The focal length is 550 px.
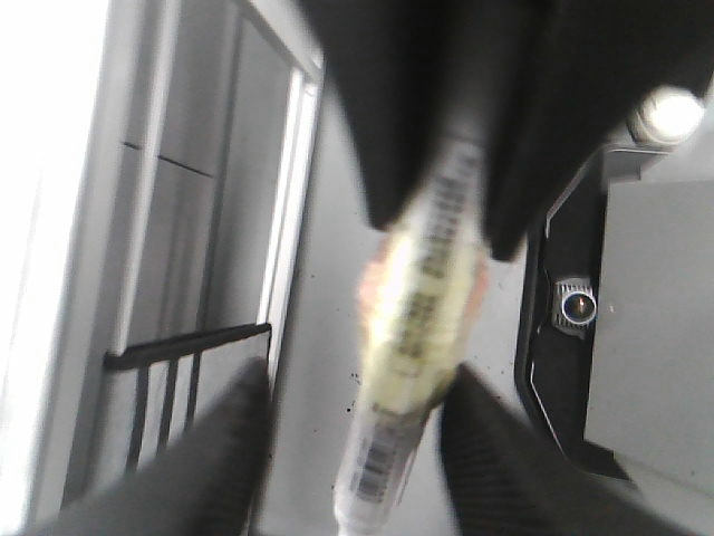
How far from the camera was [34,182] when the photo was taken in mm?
245

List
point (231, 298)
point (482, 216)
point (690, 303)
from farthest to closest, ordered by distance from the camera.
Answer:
point (231, 298) → point (690, 303) → point (482, 216)

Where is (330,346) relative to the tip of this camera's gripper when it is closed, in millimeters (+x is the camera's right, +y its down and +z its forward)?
(-50, 158, 927)

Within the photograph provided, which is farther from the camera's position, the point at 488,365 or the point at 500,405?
the point at 488,365

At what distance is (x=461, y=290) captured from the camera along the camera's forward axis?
0.093m

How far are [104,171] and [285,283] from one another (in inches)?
15.23

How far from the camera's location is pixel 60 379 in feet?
0.881

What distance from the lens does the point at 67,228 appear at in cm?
25.2

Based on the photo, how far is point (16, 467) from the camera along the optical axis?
9.73 inches

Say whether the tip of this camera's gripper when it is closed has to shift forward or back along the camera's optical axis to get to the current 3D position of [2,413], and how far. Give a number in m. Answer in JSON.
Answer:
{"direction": "forward", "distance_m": 0.128}

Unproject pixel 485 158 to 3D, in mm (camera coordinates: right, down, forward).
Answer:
(19, -13, 83)

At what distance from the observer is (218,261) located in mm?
1082

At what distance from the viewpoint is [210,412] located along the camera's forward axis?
8.9cm

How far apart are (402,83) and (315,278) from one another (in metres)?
0.995

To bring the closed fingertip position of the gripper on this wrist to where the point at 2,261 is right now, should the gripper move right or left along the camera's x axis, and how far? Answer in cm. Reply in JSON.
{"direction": "left", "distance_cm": 15.2}

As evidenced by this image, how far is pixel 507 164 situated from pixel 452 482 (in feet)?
0.195

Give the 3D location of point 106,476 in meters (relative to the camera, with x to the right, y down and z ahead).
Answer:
(-0.165, 0.152, 0.366)

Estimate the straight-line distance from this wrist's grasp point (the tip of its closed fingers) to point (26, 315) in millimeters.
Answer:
196

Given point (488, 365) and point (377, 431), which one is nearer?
point (377, 431)

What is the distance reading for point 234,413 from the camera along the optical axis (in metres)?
0.088

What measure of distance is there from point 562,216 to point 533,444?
85.1cm

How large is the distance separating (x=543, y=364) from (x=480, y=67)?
873 millimetres

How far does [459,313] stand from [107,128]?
243 mm

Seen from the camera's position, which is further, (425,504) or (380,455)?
(425,504)

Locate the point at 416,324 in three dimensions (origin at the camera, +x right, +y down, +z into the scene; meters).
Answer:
(0.010, 0.014, 0.096)

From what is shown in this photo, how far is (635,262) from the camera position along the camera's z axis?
0.731 metres

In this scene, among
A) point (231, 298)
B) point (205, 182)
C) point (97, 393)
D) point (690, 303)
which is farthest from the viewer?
point (231, 298)
